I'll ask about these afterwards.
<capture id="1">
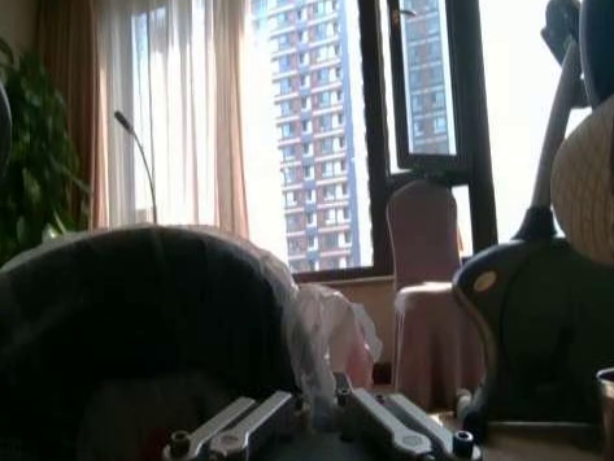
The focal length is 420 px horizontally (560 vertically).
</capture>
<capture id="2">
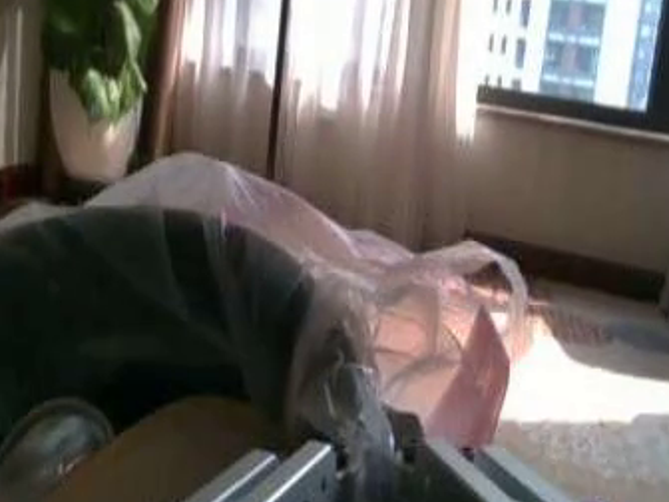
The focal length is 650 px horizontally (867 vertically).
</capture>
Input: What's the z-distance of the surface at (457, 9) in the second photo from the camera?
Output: Around 248cm
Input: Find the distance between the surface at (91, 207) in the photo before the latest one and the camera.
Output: Around 276cm
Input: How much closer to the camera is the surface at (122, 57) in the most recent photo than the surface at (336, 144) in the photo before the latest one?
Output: 76cm
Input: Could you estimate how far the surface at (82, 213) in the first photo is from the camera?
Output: Around 265cm
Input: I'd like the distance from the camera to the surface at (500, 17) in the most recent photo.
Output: Around 267cm
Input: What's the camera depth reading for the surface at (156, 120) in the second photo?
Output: Around 277cm
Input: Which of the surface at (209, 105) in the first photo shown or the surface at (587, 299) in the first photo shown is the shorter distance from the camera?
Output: The surface at (587, 299) in the first photo shown
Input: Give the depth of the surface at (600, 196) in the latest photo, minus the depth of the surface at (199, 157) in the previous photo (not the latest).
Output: -39cm
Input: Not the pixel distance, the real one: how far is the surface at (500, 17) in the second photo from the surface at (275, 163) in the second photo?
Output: Around 104cm
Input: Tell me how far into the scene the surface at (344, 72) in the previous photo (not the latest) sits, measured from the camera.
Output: Around 291cm
